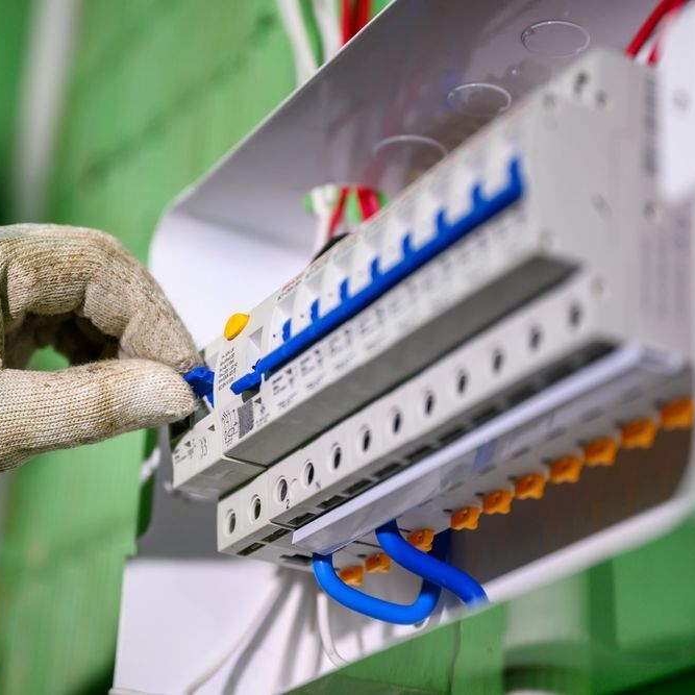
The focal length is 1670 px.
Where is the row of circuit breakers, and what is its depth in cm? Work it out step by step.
Pixel: (467, 351)
Edge pixels: (225, 551), (654, 197)
Size in pixels = √((654 - 225)² + (551 - 197)²) = 556 px
Physical size ≈ 16.5 cm
Depth = focal length · physical size / size in pixels = 1670 · 16.5 / 556 = 49.6 cm
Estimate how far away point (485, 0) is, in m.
0.571
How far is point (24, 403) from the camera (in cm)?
60.1
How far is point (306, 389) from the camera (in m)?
0.531
